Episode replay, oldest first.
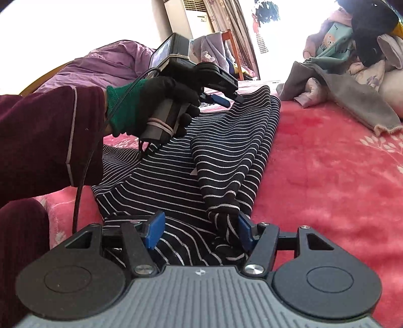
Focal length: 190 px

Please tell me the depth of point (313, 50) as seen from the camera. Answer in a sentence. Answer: The camera is separated from point (313, 50) by 40.2 centimeters.
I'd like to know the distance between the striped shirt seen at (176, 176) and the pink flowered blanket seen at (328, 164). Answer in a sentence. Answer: Measured point to point, the striped shirt seen at (176, 176) and the pink flowered blanket seen at (328, 164) are 20.2 centimeters apart.
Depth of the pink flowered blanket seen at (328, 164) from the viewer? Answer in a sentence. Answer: From the lens, the pink flowered blanket seen at (328, 164) is about 19.3 centimeters away.
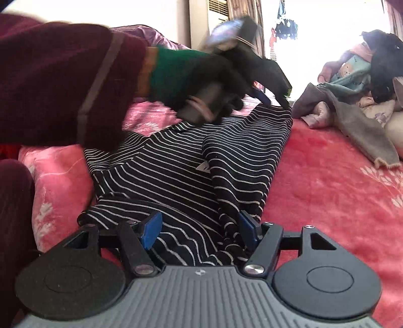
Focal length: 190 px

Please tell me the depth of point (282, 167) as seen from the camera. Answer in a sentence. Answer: From the lens, point (282, 167) is about 24.5 centimeters away.
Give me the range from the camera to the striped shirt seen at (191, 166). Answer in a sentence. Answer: Along the camera's viewing axis, the striped shirt seen at (191, 166) is 25.4 centimeters out.
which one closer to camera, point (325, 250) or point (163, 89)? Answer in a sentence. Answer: From the camera's viewpoint, the closer of point (325, 250) and point (163, 89) is point (325, 250).
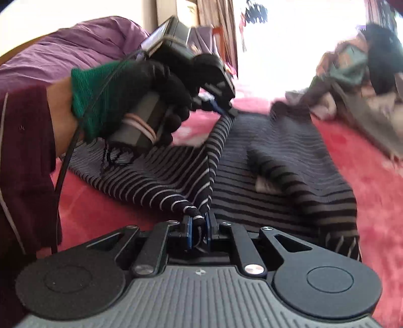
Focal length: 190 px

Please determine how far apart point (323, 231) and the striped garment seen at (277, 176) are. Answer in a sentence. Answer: Between point (323, 231) and the striped garment seen at (277, 176), the distance is 7.9 centimeters.
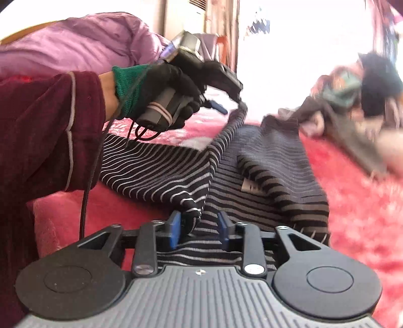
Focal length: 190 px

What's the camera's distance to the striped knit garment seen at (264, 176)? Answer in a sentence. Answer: Measured from the camera, the striped knit garment seen at (264, 176) is 21.8 centimeters away.
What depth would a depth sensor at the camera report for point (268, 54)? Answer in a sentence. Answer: Measured from the camera, point (268, 54) is 217.9 centimeters away.
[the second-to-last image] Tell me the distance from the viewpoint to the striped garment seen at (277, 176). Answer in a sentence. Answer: Along the camera's viewing axis, the striped garment seen at (277, 176) is 18.6 centimeters out.
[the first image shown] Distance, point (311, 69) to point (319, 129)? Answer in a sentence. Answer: The straight-line distance between point (311, 69) and point (319, 129) is 22.5 centimeters.
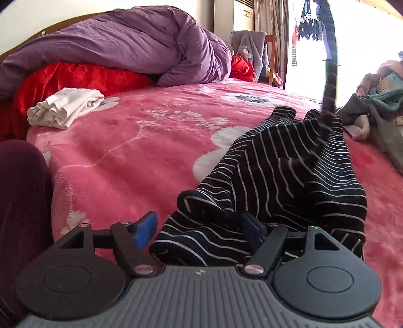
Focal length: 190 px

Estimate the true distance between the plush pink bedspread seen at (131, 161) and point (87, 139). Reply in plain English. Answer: Straight-line distance, the plush pink bedspread seen at (131, 161) to point (87, 139): 14.5 centimeters.
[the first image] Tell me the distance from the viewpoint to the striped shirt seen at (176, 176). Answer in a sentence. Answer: The z-distance from the camera to the striped shirt seen at (176, 176) is 25.9 centimeters.
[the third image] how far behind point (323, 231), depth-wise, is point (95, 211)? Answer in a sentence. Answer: Relative to the camera, point (95, 211) is deeper than point (323, 231) by 7.2 centimeters.
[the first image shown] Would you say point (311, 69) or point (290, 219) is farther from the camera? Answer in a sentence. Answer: Looking at point (311, 69) and point (290, 219), the one further back is point (311, 69).
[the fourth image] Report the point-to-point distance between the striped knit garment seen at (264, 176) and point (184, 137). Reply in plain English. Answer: Straight-line distance, the striped knit garment seen at (264, 176) to point (184, 137): 19.3 centimeters.
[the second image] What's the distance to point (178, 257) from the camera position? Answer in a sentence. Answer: Looking through the camera, point (178, 257) is about 11.9 centimeters away.
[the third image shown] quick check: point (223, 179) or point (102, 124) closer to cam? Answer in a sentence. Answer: Comparing how far point (223, 179) and point (102, 124) are from the camera, the nearer is point (102, 124).
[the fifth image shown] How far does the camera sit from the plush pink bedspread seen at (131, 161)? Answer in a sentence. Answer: The picture puts the plush pink bedspread seen at (131, 161) at a depth of 24.2 centimeters.
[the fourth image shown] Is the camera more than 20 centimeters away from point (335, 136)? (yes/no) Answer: yes
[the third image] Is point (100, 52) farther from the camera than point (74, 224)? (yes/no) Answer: yes
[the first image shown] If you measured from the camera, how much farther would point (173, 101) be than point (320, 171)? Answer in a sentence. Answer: The offset in depth of point (173, 101) relative to point (320, 171) is 7.1 centimeters.
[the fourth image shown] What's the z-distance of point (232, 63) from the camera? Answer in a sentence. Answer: Point (232, 63) appears at a camera distance of 195.9 centimeters.
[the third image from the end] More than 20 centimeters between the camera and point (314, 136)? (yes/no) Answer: yes
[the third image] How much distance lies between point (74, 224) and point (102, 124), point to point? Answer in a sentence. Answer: The direct distance between point (74, 224) and point (102, 124) works out to 12.1 centimeters.
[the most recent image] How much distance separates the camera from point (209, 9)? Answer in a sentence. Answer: The camera depth at point (209, 9) is 156.1 centimeters.
